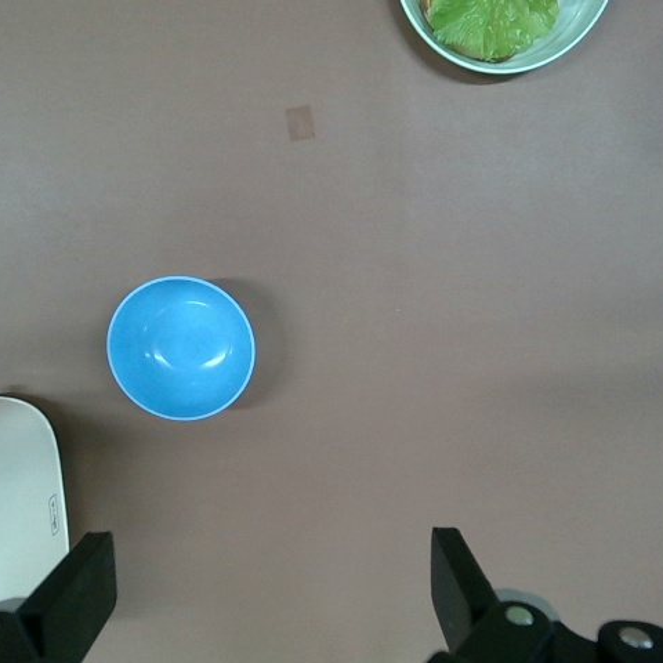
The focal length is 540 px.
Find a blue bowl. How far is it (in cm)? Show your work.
Pixel: (181, 346)
Opposite edges: (107, 348), (254, 348)
Apparent span = 254 - 107 = 147 px
Actual span ≈ 13.7 cm
Depth = focal length × actual span / apparent span = 540 × 13.7 / 147 = 50.3 cm
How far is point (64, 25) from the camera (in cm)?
48.1
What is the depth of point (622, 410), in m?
0.56
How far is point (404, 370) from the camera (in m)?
0.55
